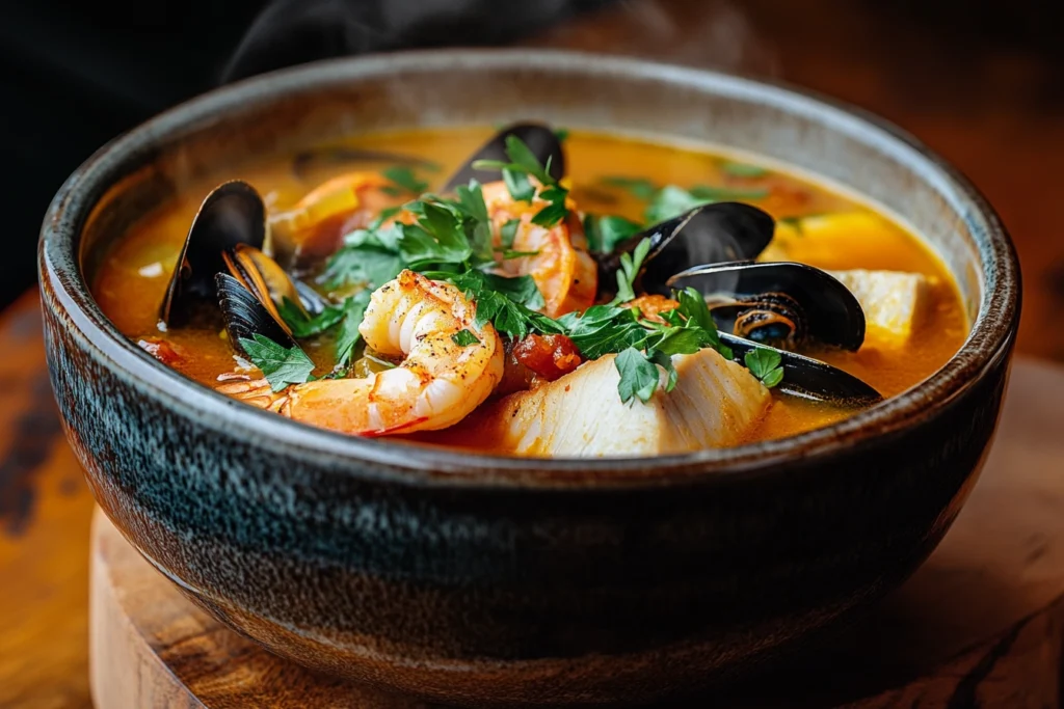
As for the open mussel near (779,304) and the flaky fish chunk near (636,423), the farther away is the open mussel.
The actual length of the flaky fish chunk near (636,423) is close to 53 mm.
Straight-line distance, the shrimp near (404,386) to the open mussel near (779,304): 89 mm.
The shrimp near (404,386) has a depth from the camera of 306 mm.
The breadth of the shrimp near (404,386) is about 25 mm.
